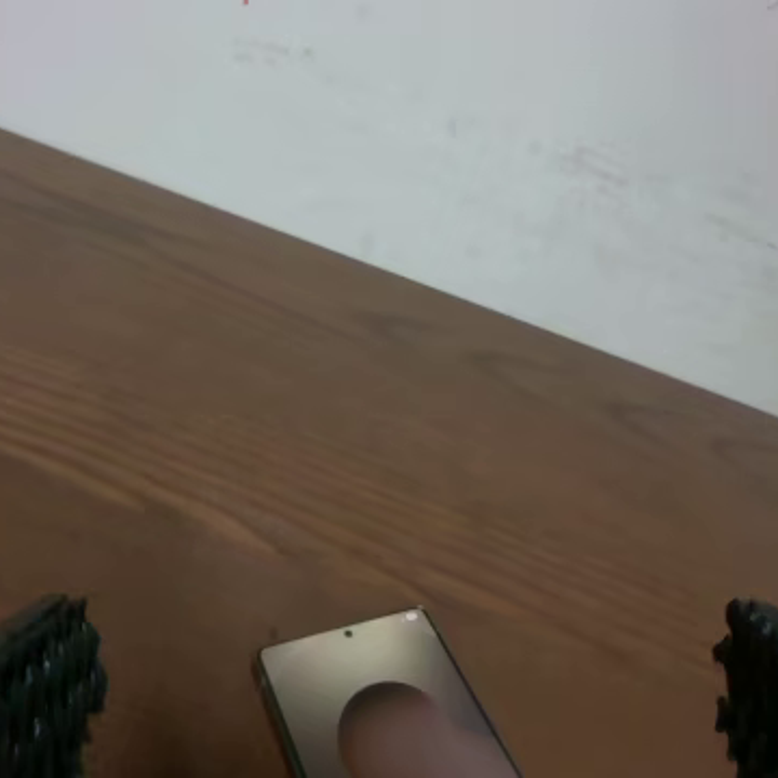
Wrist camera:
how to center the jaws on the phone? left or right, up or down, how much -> 0.7 inches left, 5.7 inches down
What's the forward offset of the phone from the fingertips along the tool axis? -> 4.2 inches
